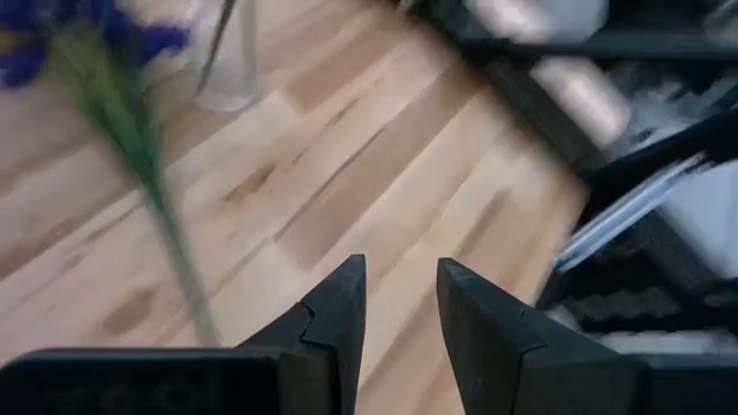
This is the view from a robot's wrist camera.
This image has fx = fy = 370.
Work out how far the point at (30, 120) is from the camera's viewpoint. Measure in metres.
It's about 0.253 m away.
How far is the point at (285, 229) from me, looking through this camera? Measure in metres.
Around 0.299 m.
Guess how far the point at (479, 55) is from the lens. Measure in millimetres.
I'd say 421 mm.
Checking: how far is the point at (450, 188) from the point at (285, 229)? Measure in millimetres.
~171 mm
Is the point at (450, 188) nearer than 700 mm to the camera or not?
yes
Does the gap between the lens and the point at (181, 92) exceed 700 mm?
no
